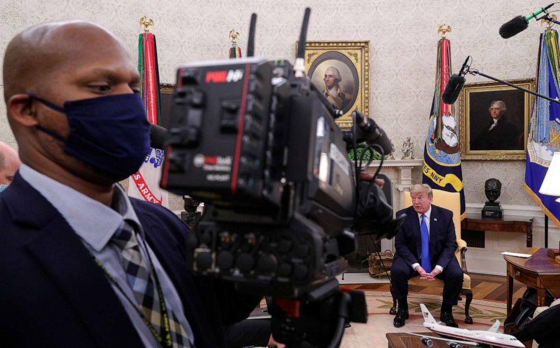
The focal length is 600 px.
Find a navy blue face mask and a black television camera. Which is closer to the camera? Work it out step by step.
Navy blue face mask: at (106, 131), depth ≈ 99.2 cm
Black television camera: at (269, 176), depth ≈ 82.0 cm
Comparison: 82.0 < 99.2
Closer: black television camera
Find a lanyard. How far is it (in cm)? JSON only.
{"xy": [162, 305], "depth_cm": 100.4}
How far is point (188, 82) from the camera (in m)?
0.827
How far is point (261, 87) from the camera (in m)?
0.815
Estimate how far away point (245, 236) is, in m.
0.871
